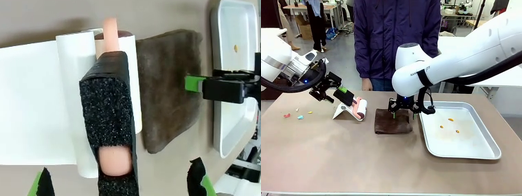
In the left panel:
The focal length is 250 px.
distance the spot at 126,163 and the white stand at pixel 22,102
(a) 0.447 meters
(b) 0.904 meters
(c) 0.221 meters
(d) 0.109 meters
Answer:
(d) 0.109 meters
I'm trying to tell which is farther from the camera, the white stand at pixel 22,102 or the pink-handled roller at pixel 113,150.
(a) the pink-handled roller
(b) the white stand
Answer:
(b) the white stand
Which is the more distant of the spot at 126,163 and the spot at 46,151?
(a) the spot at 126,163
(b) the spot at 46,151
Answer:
(b) the spot at 46,151
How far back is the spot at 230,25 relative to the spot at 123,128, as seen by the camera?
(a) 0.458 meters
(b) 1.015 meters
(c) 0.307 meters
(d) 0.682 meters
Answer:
(a) 0.458 meters
